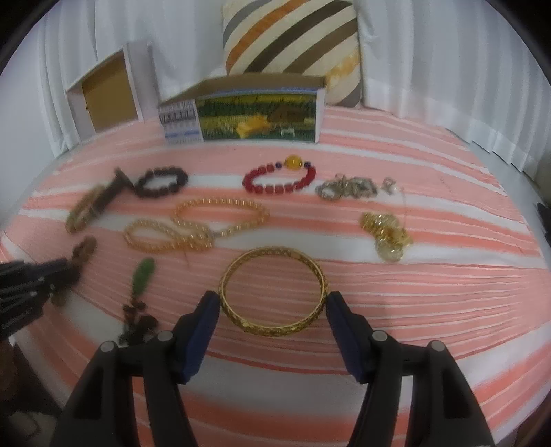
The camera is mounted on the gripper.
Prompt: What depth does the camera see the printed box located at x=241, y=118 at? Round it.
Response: 27 centimeters.

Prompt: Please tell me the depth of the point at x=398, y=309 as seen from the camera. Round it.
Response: 12 centimeters.

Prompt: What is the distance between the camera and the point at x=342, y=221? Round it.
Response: 17 centimeters.

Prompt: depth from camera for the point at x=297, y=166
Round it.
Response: 22 centimeters.

